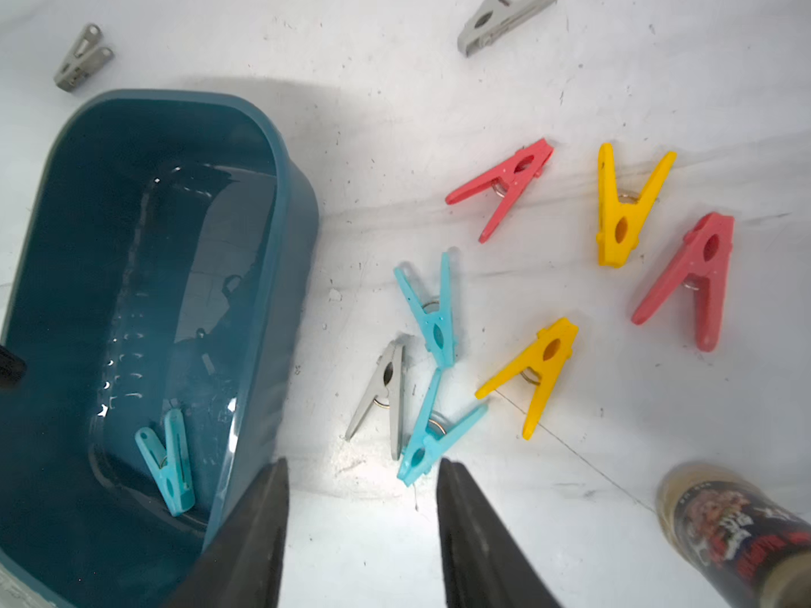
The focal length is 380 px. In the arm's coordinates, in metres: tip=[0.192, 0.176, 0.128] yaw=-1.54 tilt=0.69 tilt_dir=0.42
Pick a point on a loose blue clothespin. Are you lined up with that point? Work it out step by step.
Loose blue clothespin: at (428, 445)
Where the gripper would land if lowered straight down: (431, 408)
Offset right in the image: about -0.002 m
Offset up in the image: about -0.017 m
Image right, in the arm's axes = (cos(yaw), sin(yaw)) = (cos(-1.54), sin(-1.54)) = (0.031, -1.000)
Image up, in the arm's axes = (-sin(yaw), cos(yaw)) = (1.000, 0.031)
Move = offset right * image right + offset up * image up = -0.002 * (0.031, -1.000) + (-0.017) * (1.000, 0.031) = (-0.017, 0.001) m
Target = tip + move = (0.192, 0.176) + (-0.017, 0.001) = (0.175, 0.177) m
Distance to move = sqrt((-0.017)^2 + 0.001^2) = 0.017 m
Lined up (within 0.02 m)? 0.017 < 0.02, so yes
